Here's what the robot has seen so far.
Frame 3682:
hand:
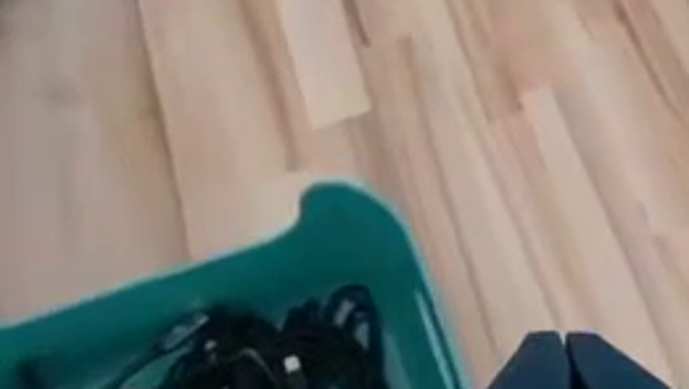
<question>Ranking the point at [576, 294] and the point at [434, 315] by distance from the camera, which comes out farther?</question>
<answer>point at [576, 294]</answer>
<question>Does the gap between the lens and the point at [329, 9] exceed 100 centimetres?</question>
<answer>no</answer>
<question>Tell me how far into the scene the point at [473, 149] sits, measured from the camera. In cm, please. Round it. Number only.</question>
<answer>56</answer>
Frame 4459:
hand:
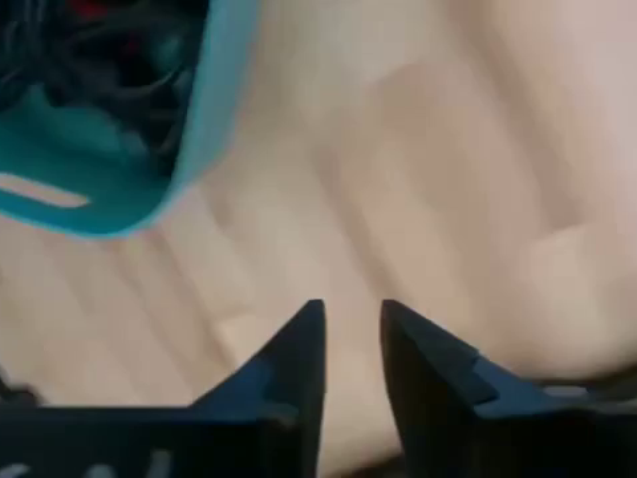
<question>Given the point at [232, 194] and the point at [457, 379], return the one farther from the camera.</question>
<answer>point at [232, 194]</answer>
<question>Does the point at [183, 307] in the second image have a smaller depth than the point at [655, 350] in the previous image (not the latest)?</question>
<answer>yes</answer>
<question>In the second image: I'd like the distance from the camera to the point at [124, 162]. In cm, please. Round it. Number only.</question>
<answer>32</answer>
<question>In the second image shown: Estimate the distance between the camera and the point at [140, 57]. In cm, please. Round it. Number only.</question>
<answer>30</answer>
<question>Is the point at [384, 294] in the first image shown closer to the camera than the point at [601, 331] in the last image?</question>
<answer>no</answer>
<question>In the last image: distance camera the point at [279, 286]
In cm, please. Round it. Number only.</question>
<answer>33</answer>
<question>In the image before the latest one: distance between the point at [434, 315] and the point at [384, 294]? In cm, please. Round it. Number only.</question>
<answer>9</answer>
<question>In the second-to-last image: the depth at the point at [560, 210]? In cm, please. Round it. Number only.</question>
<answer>53</answer>
